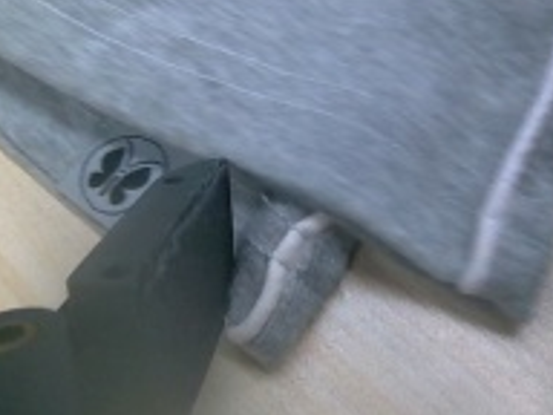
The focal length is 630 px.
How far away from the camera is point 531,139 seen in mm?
91

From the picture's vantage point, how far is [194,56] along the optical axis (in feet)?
0.369

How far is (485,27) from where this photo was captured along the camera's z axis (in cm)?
10.4

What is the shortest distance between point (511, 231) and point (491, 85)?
24 millimetres

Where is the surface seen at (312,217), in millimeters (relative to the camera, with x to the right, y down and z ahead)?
(6, 1, 95)

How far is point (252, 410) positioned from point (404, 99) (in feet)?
0.180

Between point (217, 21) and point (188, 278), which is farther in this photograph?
point (217, 21)

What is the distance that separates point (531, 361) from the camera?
0.097m

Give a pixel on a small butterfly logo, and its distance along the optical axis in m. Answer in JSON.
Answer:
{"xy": [119, 171], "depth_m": 0.105}

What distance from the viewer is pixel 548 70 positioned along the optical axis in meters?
0.096

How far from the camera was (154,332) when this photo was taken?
0.069m

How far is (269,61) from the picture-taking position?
0.109 metres

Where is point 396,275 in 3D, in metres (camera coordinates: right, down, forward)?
(0.021, 0.012, 0.107)

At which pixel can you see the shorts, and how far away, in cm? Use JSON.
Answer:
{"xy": [338, 38], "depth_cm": 11.0}

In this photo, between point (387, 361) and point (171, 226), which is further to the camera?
point (387, 361)

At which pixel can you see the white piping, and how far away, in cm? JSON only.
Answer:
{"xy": [545, 93], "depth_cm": 9.4}

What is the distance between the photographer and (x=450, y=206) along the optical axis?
91 mm

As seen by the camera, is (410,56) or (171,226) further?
(410,56)

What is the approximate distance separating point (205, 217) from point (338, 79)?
0.037m
